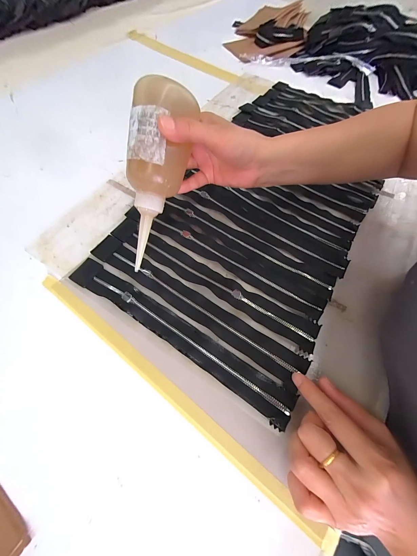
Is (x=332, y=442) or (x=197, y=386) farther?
(x=197, y=386)

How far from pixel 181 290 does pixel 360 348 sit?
0.213m

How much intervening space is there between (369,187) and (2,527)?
1.887 ft

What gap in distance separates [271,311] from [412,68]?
66.5cm

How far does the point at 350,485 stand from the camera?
15.8 cm

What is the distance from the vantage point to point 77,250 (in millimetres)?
302

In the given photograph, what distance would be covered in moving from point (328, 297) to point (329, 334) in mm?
44

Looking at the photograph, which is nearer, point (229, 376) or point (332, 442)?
point (332, 442)

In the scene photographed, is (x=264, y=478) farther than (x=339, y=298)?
No

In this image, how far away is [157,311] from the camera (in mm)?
263

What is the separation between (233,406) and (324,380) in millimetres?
92

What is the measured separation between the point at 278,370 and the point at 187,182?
0.773 feet

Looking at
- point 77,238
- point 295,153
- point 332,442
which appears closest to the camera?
point 332,442

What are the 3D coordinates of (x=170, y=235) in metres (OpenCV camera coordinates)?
(-0.053, -0.059, 0.313)

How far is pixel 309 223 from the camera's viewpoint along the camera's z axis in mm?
329

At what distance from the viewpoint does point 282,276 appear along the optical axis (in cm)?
28.9

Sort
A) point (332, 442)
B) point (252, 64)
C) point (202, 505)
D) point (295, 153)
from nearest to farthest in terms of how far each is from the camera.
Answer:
point (332, 442) < point (295, 153) < point (202, 505) < point (252, 64)

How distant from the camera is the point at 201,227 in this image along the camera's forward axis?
0.320m

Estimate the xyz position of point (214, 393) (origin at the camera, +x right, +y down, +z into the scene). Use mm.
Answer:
(6, 117, 227)

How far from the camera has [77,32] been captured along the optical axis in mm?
592

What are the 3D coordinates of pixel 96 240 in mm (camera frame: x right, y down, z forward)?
(-154, -51, 307)

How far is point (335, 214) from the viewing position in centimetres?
33.9

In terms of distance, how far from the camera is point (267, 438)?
0.691 feet
